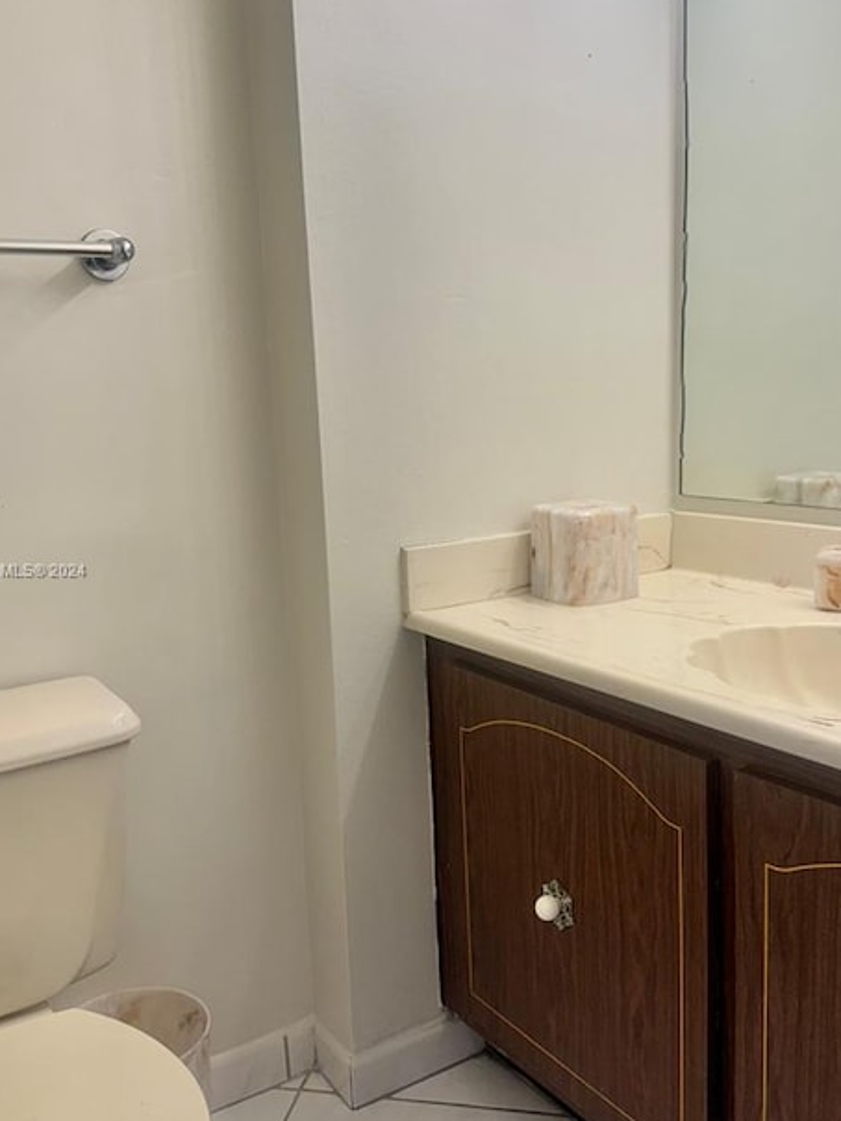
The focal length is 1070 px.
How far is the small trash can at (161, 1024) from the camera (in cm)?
152.8
